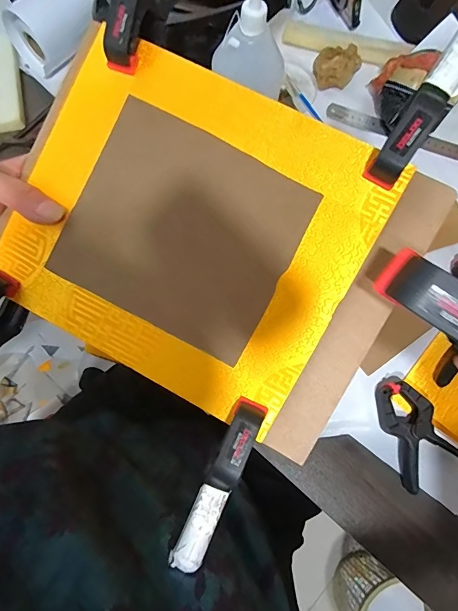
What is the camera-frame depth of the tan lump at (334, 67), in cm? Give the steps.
Edge pixels: (312, 66), (361, 66)
True size parallel to the image plane ~ 6.8 cm
Size in the image = 361 - 312 = 49 px
Focal length ~ 360 px
Distance from the camera = focal length * true size / size in the image = 360 * 6.8 / 49 = 50.0 cm
